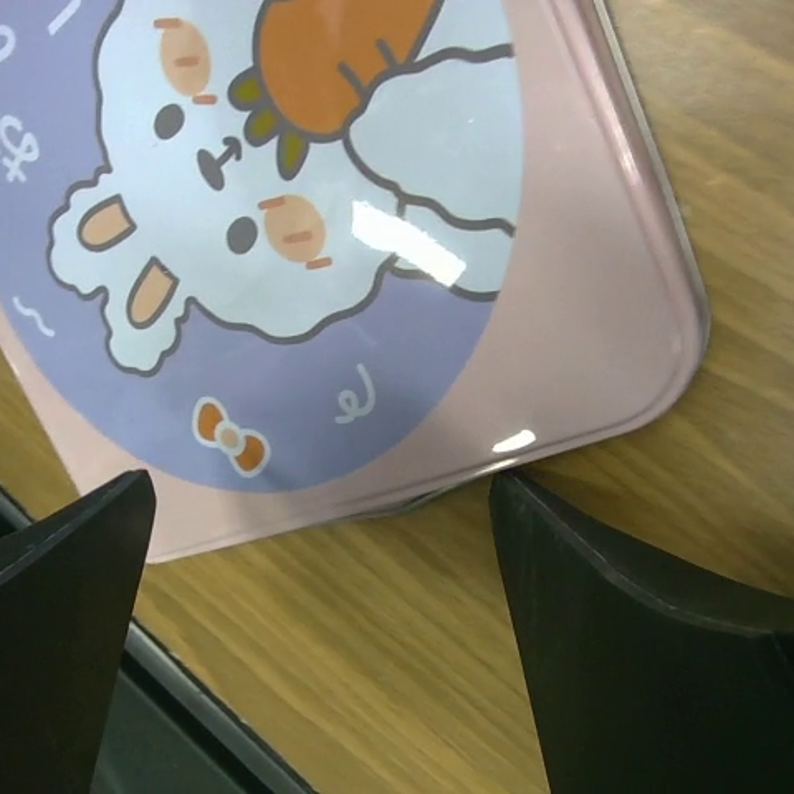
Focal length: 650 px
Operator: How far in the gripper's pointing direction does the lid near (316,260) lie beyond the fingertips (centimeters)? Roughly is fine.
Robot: 4
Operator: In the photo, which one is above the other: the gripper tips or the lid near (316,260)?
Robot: the lid near (316,260)
